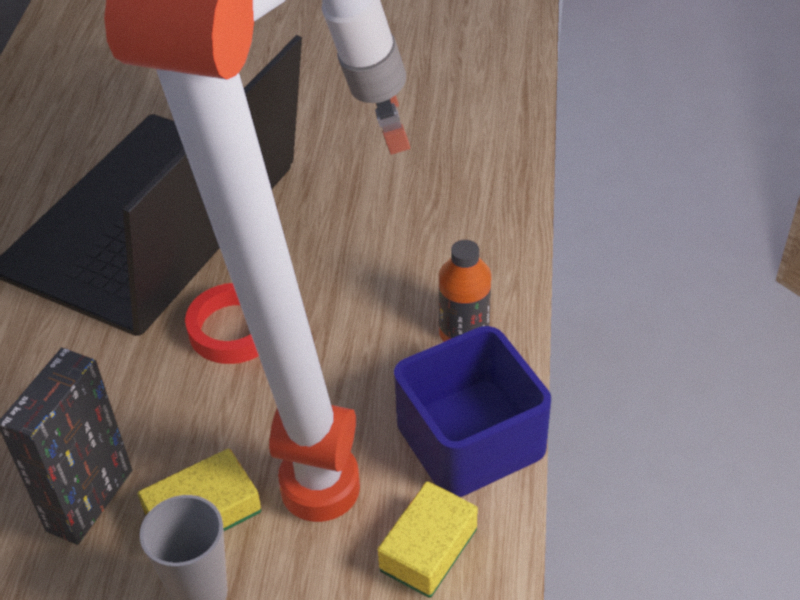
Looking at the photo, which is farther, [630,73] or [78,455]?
[630,73]

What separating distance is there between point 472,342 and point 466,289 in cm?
6.1

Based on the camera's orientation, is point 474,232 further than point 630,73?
No

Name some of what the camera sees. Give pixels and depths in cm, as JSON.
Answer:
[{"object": "box", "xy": [67, 445], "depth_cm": 111.0}, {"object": "cup", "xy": [184, 541], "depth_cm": 112.3}]

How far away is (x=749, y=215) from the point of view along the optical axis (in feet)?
9.226

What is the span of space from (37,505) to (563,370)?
1.520 m

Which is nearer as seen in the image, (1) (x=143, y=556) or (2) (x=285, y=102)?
(1) (x=143, y=556)

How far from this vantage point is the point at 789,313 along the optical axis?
2599 millimetres

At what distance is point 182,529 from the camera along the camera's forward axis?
111.2cm

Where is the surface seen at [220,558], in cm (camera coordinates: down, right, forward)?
(23.1, -16.0, 107.6)

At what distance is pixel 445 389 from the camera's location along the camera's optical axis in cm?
128.2

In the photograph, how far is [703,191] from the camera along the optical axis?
2.873 meters

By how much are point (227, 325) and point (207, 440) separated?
0.532 feet

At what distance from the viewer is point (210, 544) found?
3.684 ft

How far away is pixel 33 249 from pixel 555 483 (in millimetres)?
1212

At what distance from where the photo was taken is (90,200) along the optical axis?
4.960ft

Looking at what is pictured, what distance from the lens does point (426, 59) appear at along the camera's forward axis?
1714mm

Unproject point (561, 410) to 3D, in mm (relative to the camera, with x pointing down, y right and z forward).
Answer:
(224, 327, 2438)
